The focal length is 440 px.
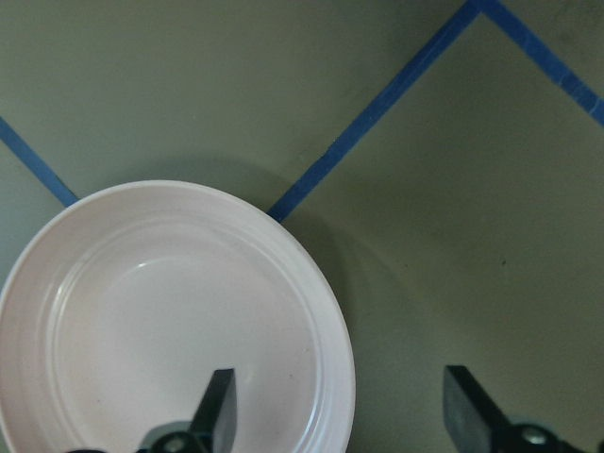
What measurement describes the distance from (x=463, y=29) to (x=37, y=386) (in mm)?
339

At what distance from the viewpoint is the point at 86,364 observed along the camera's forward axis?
286 millimetres

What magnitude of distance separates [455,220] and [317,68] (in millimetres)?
125

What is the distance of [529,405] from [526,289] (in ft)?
0.23

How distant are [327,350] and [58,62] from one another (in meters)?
0.26

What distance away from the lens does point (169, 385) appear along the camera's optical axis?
0.28m

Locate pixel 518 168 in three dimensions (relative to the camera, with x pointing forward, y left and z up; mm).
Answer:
(255, -124, 34)

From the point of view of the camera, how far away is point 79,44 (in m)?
0.29

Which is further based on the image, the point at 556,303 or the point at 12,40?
the point at 12,40

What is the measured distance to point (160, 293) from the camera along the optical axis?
0.928 ft

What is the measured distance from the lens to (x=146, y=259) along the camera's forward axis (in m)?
0.28

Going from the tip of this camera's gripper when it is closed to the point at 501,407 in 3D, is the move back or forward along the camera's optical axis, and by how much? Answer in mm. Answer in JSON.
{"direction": "back", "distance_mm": 34}

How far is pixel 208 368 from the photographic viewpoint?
0.921 feet

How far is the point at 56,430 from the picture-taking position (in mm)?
272

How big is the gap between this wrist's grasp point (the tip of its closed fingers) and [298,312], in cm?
11.1

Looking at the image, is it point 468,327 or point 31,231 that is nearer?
point 468,327

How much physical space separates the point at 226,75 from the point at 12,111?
0.500 ft

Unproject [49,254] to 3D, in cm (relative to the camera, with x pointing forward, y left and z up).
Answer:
(26.1, 15.4, -1.7)

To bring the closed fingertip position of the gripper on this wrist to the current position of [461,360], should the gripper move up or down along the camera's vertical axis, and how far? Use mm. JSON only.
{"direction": "down", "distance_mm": 24}

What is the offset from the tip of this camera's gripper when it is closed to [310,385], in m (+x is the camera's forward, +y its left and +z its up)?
(0.110, 0.009, -0.041)

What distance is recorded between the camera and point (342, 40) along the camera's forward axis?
0.876 ft

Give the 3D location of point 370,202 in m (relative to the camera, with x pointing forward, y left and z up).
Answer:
(0.269, -0.040, 0.014)

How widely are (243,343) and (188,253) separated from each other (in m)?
0.07

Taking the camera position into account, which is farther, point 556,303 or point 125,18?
point 125,18

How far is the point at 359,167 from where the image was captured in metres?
0.27
